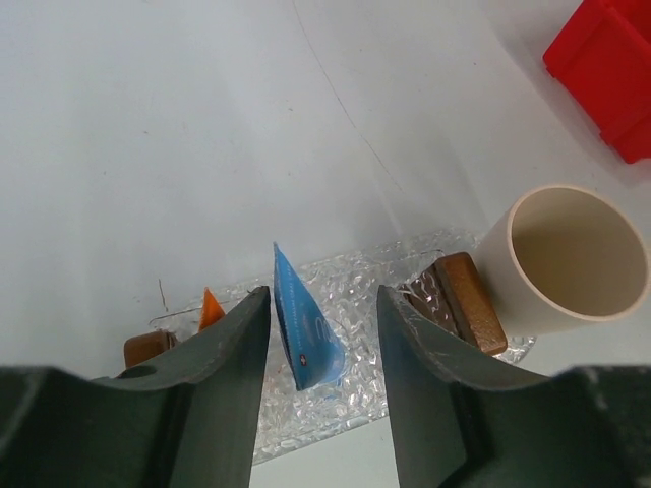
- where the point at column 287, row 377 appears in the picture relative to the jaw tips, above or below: Below.
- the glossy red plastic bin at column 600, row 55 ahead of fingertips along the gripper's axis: 0.28 meters.
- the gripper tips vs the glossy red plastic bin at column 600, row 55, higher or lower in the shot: Lower.
